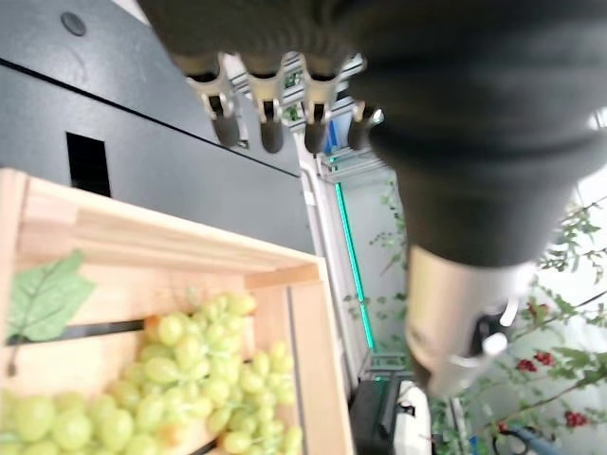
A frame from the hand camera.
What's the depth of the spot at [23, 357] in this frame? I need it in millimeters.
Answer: 191 mm
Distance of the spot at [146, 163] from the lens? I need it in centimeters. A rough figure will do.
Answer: 32 cm
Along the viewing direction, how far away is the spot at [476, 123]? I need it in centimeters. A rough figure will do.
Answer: 5 cm
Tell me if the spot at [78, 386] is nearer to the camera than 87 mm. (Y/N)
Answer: N
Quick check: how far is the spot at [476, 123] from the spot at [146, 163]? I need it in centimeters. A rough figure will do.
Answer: 34 cm
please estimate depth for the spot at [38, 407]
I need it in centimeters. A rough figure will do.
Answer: 18 cm
